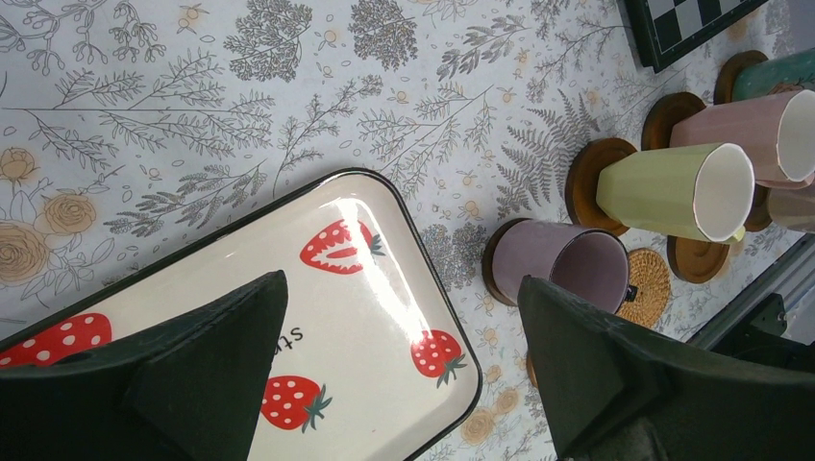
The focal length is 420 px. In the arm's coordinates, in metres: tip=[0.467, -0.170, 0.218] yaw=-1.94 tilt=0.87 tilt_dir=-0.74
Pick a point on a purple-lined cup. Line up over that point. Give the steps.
Purple-lined cup: pixel (584, 252)
Where the gripper would land: (308, 238)
Error right in the image ≈ 0.234 m
Error up in the image ≈ -0.015 m
Image right, in the arm's axes = (cos(yaw), sin(yaw)) = (cos(-1.94), sin(-1.94)) = (-0.361, -0.933)
Image up, in the arm's axes = (-sin(yaw), cos(yaw)) = (0.933, -0.361)
Move = error right × image right + error up × image up = 0.234 × (-0.361, -0.933) + (-0.015) × (0.933, -0.361) = (-0.098, -0.213) m
Target = tip + move = (0.467, -0.170) + (-0.098, -0.213) = (0.369, -0.383) m
Distance to move = √((-0.098)² + (-0.213)²) = 0.234 m
Already lined up (within 0.02 m)? 0.234 ≥ 0.02, so no
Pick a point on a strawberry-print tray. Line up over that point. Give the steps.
Strawberry-print tray: pixel (375, 383)
Where the gripper would land: (308, 238)
Error right in the image ≈ 0.058 m
Error up in the image ≈ -0.134 m
Image right, in the arm's axes = (cos(yaw), sin(yaw)) = (cos(-1.94), sin(-1.94)) = (-0.361, -0.933)
Image up, in the arm's axes = (-sin(yaw), cos(yaw)) = (0.933, -0.361)
Move = error right × image right + error up × image up = 0.058 × (-0.361, -0.933) + (-0.134) × (0.933, -0.361) = (-0.146, -0.006) m
Target = tip + move = (0.467, -0.170) + (-0.146, -0.006) = (0.321, -0.176) m
Distance to move = √((-0.146)² + (-0.006)²) = 0.146 m
Already lined up (within 0.02 m)? 0.146 ≥ 0.02, so no
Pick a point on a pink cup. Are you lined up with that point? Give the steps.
Pink cup: pixel (765, 124)
Where the gripper would land: (308, 238)
Error right in the image ≈ 0.392 m
Error up in the image ≈ 0.101 m
Image right, in the arm's axes = (cos(yaw), sin(yaw)) = (cos(-1.94), sin(-1.94)) = (-0.361, -0.933)
Image up, in the arm's axes = (-sin(yaw), cos(yaw)) = (0.933, -0.361)
Move = error right × image right + error up × image up = 0.392 × (-0.361, -0.933) + 0.101 × (0.933, -0.361) = (-0.047, -0.402) m
Target = tip + move = (0.467, -0.170) + (-0.047, -0.402) = (0.420, -0.572) m
Distance to move = √((-0.047)² + (-0.402)²) = 0.405 m
Lined up (within 0.02 m)? 0.405 ≥ 0.02, so no
